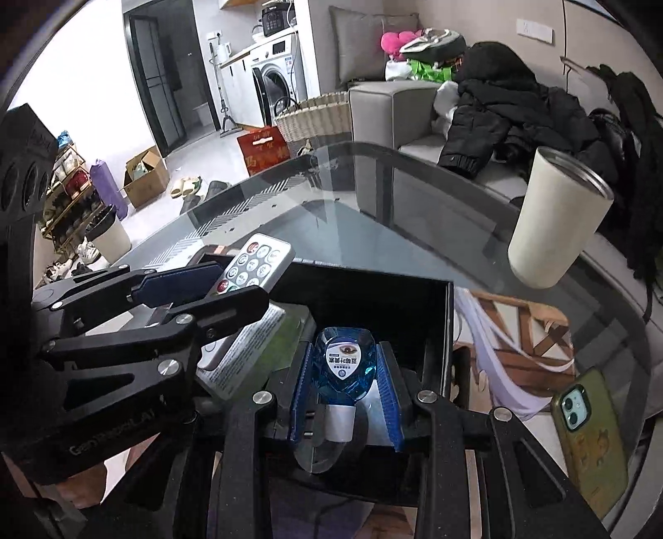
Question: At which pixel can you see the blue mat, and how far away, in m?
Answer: I don't see a blue mat.

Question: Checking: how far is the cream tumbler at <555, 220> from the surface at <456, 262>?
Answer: That's roughly 0.118 m.

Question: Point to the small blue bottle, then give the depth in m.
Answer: <345, 365>, 0.112 m

